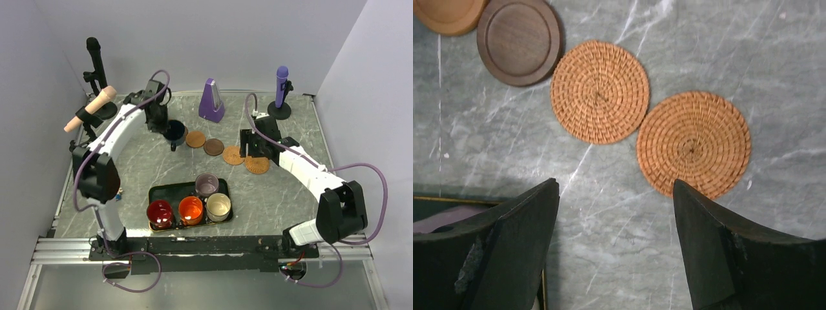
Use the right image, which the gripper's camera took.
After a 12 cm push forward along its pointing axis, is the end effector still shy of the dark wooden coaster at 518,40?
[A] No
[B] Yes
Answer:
B
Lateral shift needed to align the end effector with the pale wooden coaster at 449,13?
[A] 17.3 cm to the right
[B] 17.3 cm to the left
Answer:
B
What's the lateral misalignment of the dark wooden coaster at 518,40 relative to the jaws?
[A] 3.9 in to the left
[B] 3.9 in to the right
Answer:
A
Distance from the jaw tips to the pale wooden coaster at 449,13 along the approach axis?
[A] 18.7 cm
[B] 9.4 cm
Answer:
A
